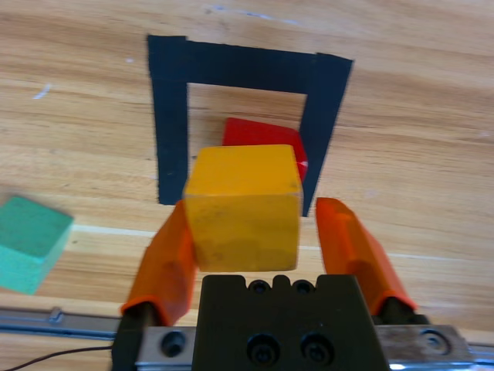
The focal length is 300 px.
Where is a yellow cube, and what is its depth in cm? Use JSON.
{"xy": [242, 193], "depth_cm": 10.3}
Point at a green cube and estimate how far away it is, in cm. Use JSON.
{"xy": [35, 231], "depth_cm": 19.1}
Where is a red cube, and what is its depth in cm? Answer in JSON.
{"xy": [241, 131], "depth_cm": 15.9}
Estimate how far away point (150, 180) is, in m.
0.194
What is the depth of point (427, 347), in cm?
7.3
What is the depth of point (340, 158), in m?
0.181
